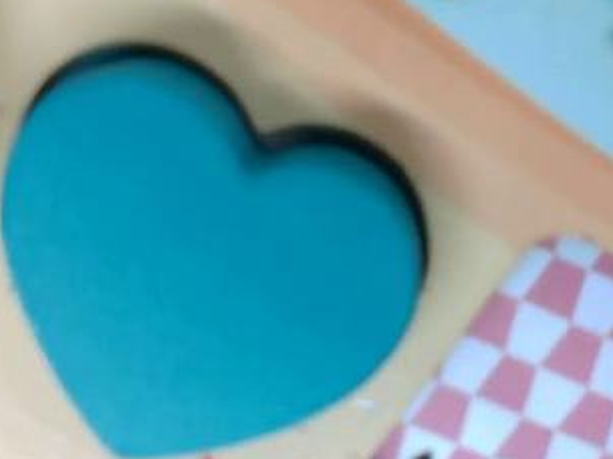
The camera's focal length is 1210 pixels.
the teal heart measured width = 36 millimetres.
